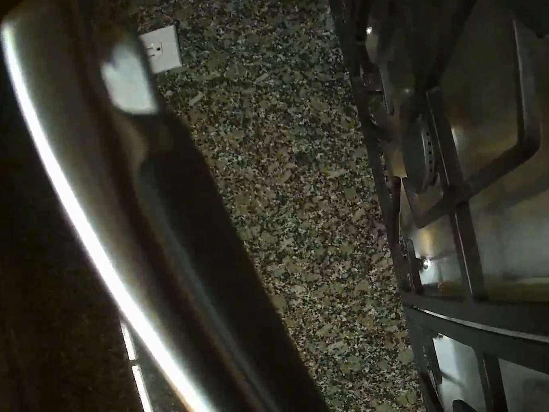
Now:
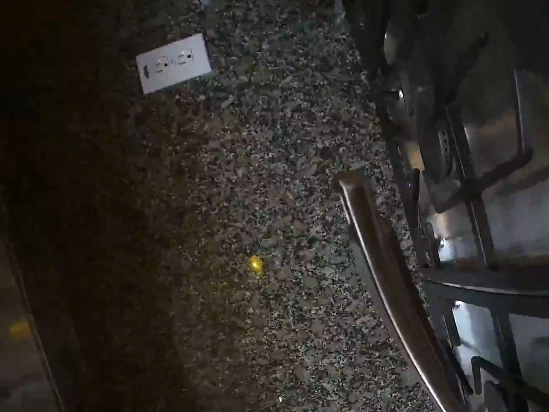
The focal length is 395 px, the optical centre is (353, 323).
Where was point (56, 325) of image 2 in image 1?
[2, 337]
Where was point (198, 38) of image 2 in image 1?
[169, 30]
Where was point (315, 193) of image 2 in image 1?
[288, 202]
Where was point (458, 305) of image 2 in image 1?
[440, 336]
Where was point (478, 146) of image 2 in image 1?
[468, 149]
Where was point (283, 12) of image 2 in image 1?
[263, 6]
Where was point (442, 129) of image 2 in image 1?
[425, 129]
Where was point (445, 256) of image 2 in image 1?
[427, 279]
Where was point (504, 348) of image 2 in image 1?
[492, 398]
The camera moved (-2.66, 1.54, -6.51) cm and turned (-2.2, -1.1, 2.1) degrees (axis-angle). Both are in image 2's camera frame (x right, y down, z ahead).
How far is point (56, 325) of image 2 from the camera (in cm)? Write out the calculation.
Match in image 1: (2, 337)
Lens distortion: too large to triangulate
Estimated depth: about 57.5 cm
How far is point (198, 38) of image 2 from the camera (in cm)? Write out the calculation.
Match in image 1: (169, 30)
Lens distortion: too large to triangulate
Estimated depth: about 55.1 cm
